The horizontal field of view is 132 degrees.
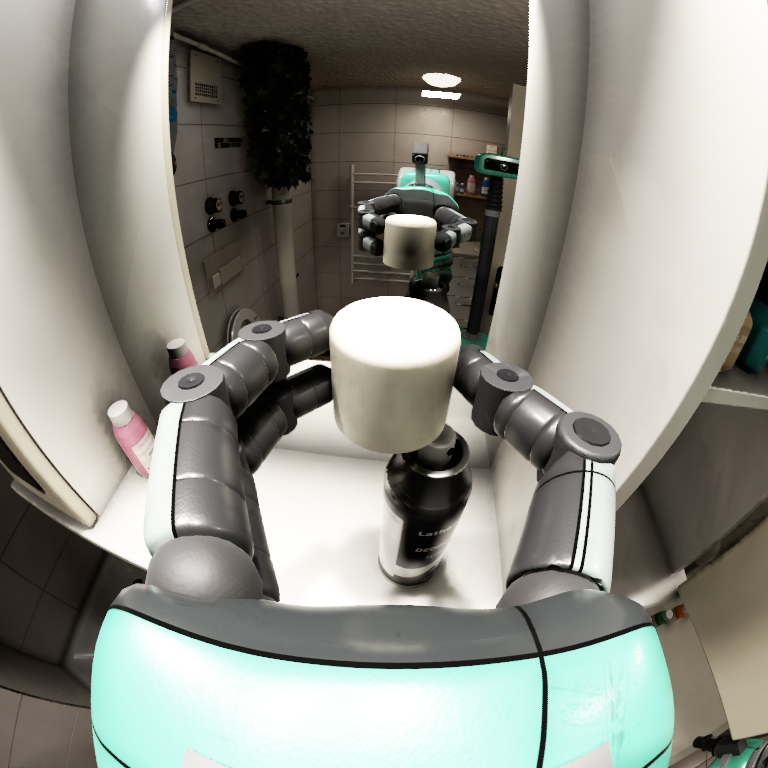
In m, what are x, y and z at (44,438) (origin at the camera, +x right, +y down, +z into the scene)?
(-0.281, 0.045, 0.170)

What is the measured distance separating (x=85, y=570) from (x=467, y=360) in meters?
1.718

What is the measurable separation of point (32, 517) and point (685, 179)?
1.594 metres

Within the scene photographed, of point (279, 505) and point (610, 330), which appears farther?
point (279, 505)

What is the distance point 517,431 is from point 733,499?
0.870 feet

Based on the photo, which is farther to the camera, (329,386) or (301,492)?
(301,492)

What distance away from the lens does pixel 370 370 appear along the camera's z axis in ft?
0.327

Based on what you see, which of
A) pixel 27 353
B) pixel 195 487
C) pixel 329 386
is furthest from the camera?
pixel 27 353

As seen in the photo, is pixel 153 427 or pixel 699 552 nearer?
pixel 699 552

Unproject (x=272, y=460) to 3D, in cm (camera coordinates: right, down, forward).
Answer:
(-11.1, 7.6, 31.4)

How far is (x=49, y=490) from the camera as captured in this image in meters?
0.181

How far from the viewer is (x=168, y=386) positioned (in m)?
0.071

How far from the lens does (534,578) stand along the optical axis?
0.048 meters

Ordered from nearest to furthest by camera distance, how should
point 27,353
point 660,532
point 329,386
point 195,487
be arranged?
point 195,487, point 329,386, point 27,353, point 660,532

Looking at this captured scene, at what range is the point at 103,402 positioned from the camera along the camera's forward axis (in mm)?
245

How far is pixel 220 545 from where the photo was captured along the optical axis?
0.041m

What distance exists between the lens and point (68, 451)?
198 millimetres

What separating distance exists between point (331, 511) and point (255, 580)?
0.248 m

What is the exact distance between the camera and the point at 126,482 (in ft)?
0.885

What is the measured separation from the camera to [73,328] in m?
0.199

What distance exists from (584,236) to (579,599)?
181mm

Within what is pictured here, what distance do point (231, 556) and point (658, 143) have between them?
0.180m

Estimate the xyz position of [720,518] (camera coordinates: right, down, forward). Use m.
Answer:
(0.283, 0.113, 0.160)
